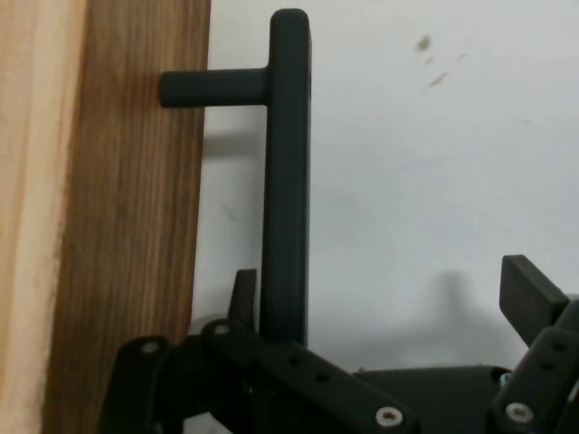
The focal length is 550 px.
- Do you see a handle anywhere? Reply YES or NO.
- YES.
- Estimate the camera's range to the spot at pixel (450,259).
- 228 millimetres.
